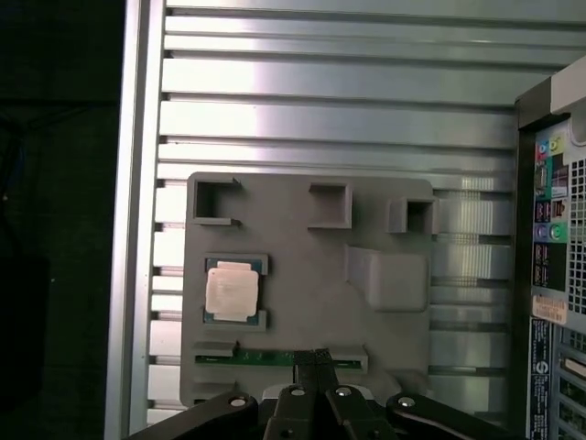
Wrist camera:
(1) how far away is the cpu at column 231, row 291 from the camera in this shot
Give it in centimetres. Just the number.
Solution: 30.6
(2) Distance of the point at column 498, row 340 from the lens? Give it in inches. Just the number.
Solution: 12.9
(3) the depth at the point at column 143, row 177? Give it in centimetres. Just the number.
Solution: 33.0
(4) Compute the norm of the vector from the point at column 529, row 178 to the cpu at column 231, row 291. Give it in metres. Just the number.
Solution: 0.274
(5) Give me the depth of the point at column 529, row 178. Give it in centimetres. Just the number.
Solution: 31.1
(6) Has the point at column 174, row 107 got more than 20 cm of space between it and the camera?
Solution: Yes.
